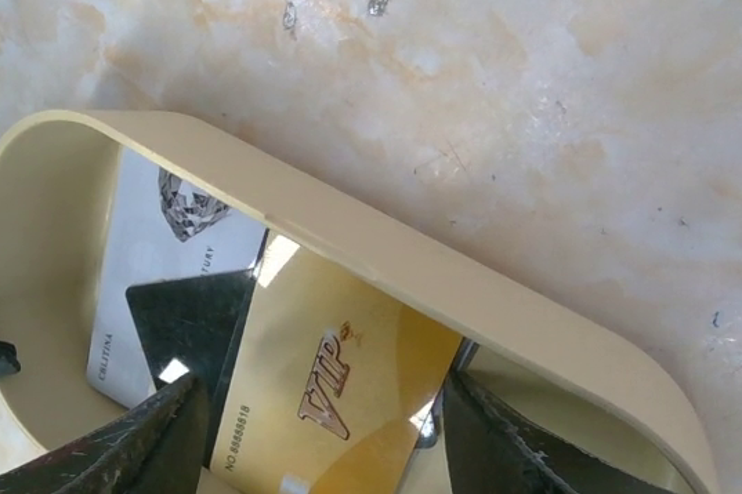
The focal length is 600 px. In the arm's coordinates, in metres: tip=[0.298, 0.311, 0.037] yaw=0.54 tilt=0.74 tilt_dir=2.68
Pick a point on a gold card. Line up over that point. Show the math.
Gold card: pixel (344, 356)
Going straight down, the gripper lands at: (334, 376)
Gap right in the image ≈ 0.003 m
Gap up in the image ≈ 0.007 m
Image right, in the arm's axes = (cos(yaw), sin(yaw)) = (cos(0.54), sin(0.54)) = (0.858, 0.514)
Image up, in the arm's axes = (-sin(yaw), cos(yaw)) = (-0.514, 0.858)
Move = gap right * image right + gap up * image up = 0.003 * (0.858, 0.514) + 0.007 * (-0.514, 0.858) = (-0.001, 0.008) m
New position = tip + move = (0.298, 0.311) + (-0.001, 0.008) = (0.297, 0.319) m
Distance to move = sqrt((-0.001)^2 + 0.008^2) = 0.008 m
Lined up before the move (within 0.02 m)? 0.008 < 0.02, so yes
